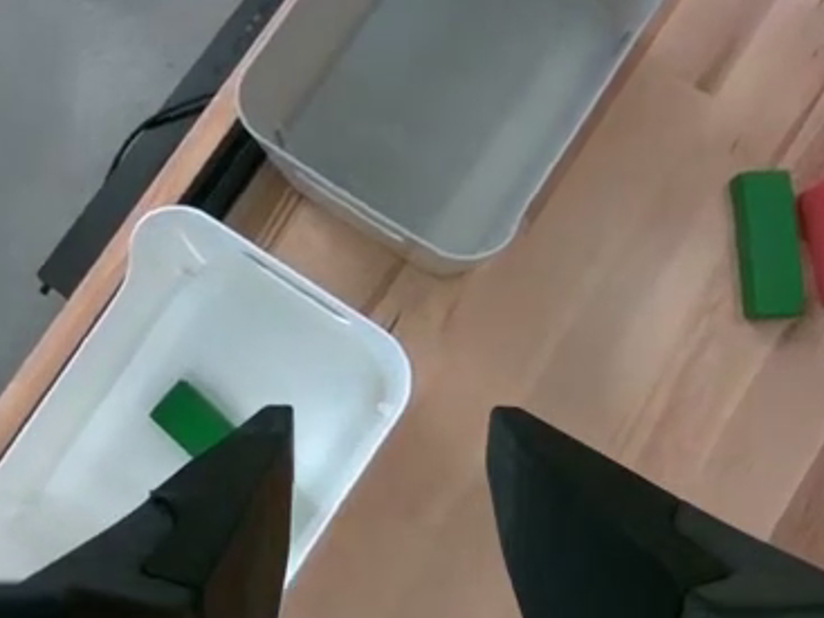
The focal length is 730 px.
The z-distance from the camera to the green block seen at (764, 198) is 14 in.
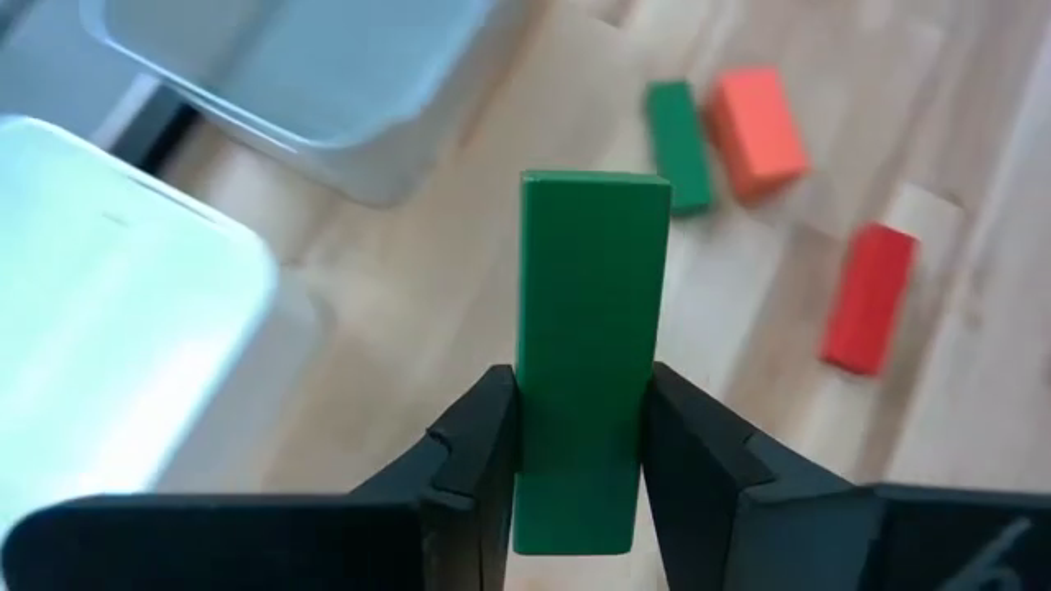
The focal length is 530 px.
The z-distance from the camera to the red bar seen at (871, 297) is 10 in.
